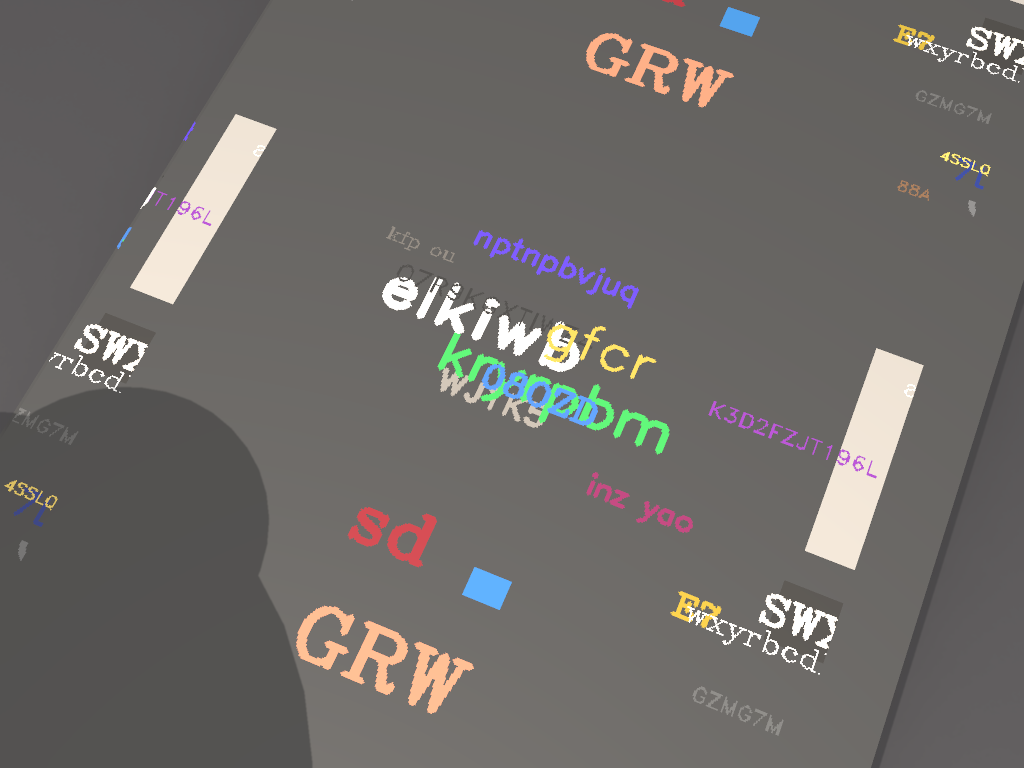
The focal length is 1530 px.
Estimate depth: point <177, 498>. -> Its depth is about 23.9 centimetres.
What's the z-distance of point <218, 766> from the camera? -> Depth: 22.1 centimetres.
Guess how far point <16, 249> is from the lens. -> The depth is 27.3 centimetres.
What's the range from the camera to point <179, 5>? -> Estimated at 29.7 centimetres.
How far from the camera would you say point <981, 218> is? -> 26.4 centimetres.
Quick one: depth of point <401, 174>? -> About 26.6 centimetres.
How far do you reckon point <218, 766> is from point <401, 174>? -> They're about 10.5 centimetres apart.
